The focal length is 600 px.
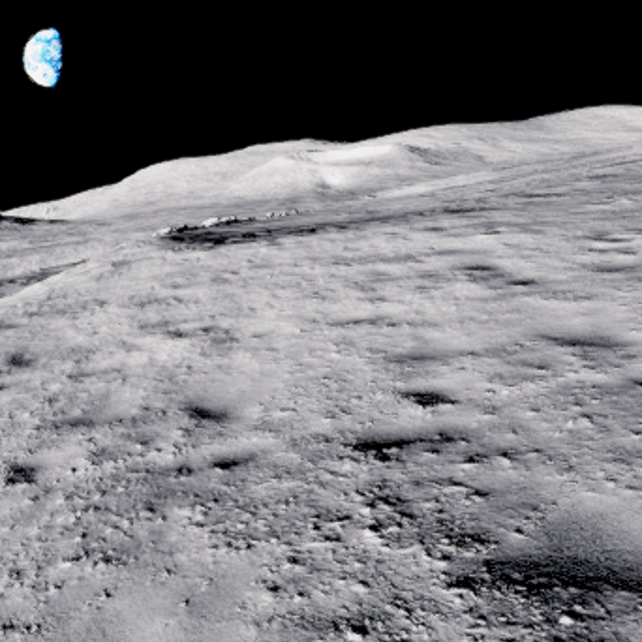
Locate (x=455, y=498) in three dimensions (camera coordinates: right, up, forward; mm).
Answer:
(869, -1144, 4097)

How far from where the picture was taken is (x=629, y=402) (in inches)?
200

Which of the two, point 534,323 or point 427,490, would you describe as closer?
point 427,490

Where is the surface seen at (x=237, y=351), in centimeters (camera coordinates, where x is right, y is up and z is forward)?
(-124, -42, 883)

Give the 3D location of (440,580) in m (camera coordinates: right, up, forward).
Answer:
(0.61, -1.34, 3.29)

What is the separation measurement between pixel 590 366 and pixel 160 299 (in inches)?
373

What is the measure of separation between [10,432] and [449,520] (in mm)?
5788

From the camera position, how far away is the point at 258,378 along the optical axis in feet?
24.8

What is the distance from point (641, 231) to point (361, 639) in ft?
33.0

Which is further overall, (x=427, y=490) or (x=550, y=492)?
(x=427, y=490)

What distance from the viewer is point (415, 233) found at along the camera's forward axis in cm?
1420

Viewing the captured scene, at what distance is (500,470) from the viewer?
436 cm

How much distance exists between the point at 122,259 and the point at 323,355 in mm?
14411

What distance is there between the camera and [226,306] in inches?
451

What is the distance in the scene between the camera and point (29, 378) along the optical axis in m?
9.67

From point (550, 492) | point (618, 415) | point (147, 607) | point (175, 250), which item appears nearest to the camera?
point (147, 607)

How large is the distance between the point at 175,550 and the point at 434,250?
9355 millimetres

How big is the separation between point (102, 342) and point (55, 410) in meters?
3.14

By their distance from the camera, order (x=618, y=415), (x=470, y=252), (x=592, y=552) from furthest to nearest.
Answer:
(x=470, y=252) → (x=618, y=415) → (x=592, y=552)

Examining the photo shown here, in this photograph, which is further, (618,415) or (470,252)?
(470,252)

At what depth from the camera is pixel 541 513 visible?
3.74 m

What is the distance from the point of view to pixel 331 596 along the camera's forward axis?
3.33 metres

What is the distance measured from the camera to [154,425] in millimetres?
6691
